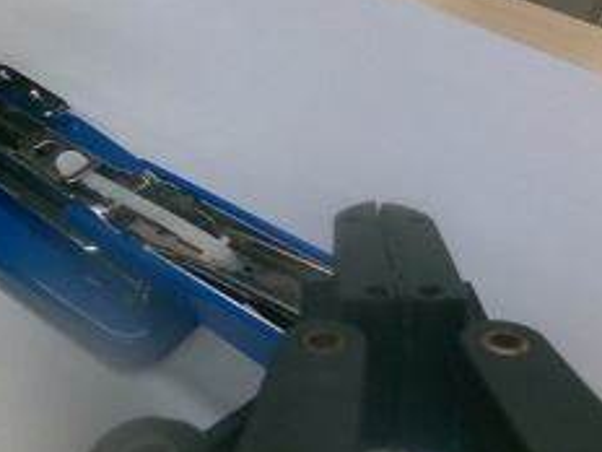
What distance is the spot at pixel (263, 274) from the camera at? 12.4 centimetres.
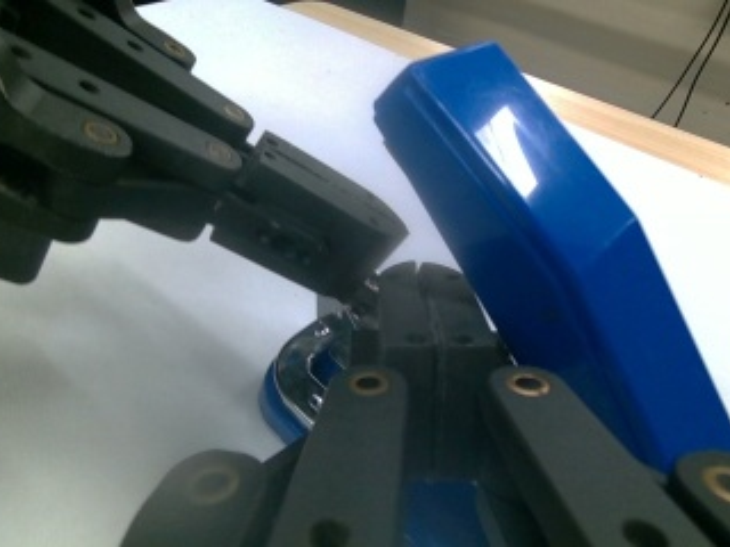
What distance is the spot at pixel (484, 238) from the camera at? 7.5 centimetres.
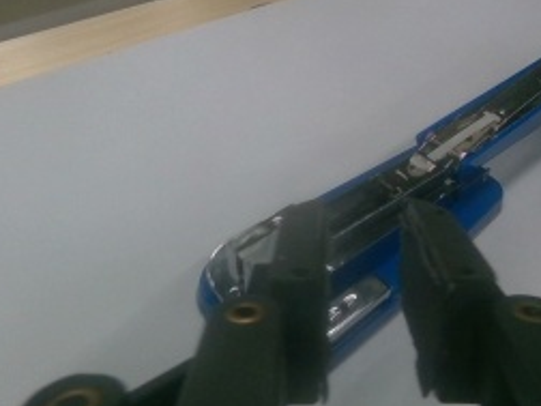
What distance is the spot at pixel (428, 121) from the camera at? 24.9 centimetres.
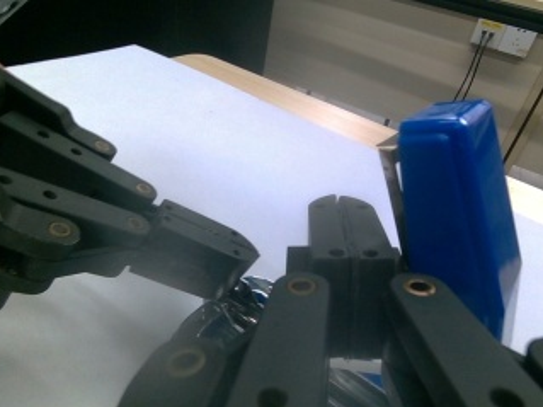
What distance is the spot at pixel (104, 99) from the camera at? 33.4 centimetres.
